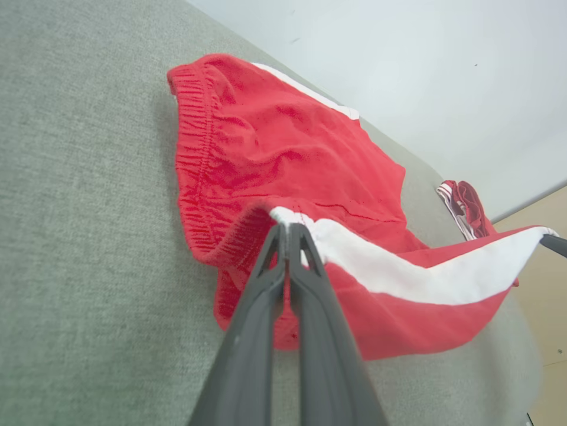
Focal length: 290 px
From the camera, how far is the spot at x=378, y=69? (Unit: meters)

0.625 meters

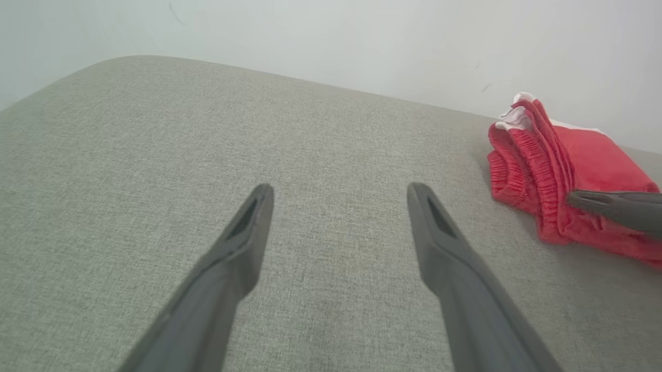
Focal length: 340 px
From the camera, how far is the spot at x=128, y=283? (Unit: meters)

0.190 meters

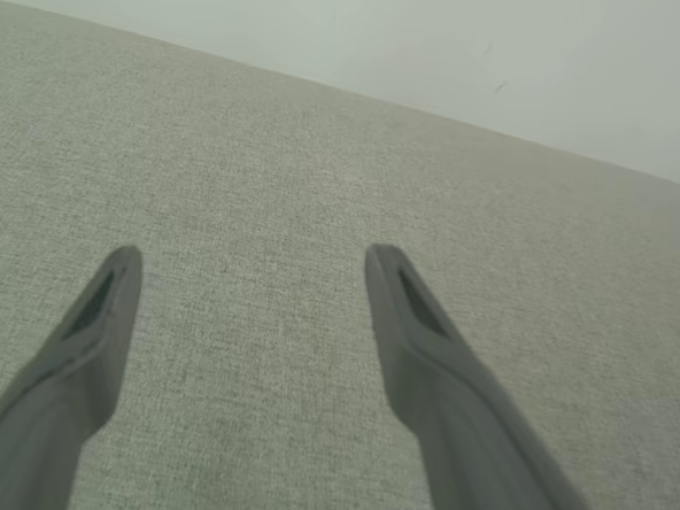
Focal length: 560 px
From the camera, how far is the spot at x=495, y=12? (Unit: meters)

0.612 meters

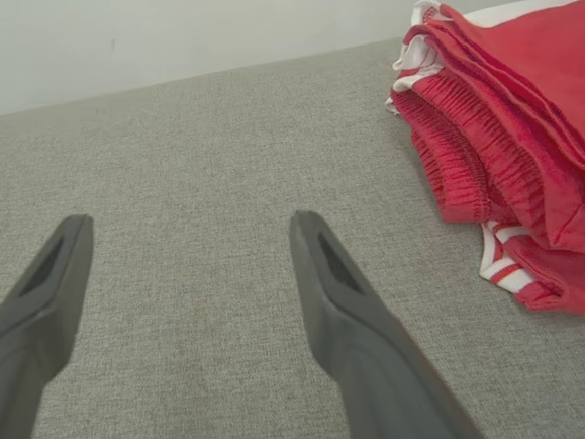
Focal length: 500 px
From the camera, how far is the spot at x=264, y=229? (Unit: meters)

0.258 meters

